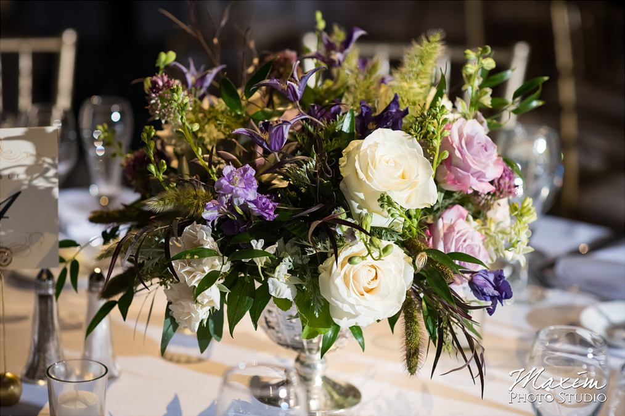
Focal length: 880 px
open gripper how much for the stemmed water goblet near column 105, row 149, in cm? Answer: 6.2 cm
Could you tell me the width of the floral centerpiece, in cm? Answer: 37.7 cm
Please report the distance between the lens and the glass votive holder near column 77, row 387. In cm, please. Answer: 75.4 cm
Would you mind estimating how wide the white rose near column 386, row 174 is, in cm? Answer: 7.8 cm
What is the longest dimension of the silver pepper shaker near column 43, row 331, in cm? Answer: 11.6 cm
